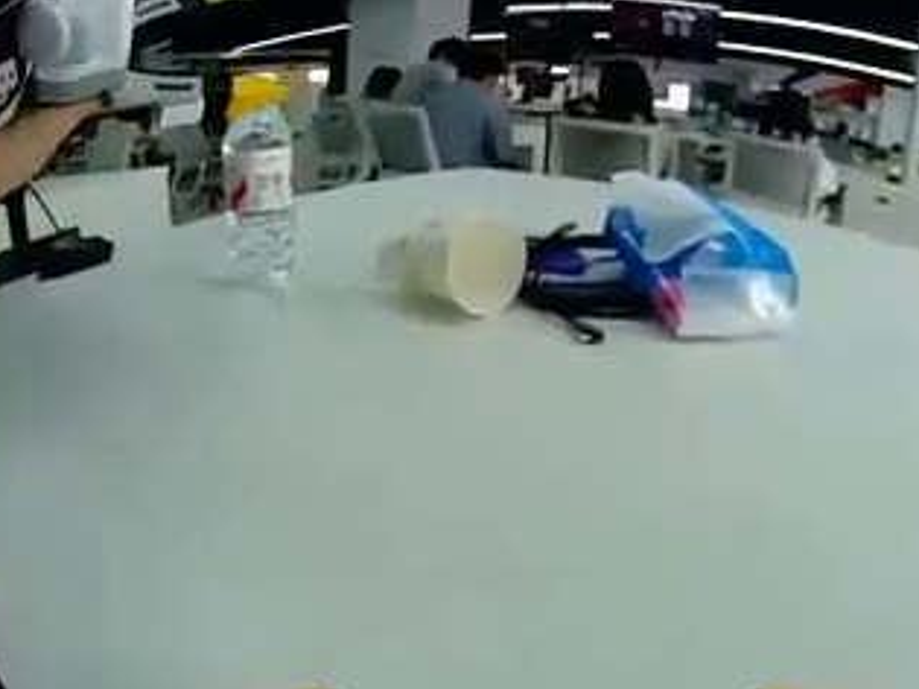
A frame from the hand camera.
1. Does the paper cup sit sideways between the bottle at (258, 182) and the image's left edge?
no
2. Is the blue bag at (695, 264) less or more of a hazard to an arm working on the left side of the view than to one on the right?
less
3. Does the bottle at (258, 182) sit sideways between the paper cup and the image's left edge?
yes
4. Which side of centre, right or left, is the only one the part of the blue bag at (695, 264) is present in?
right
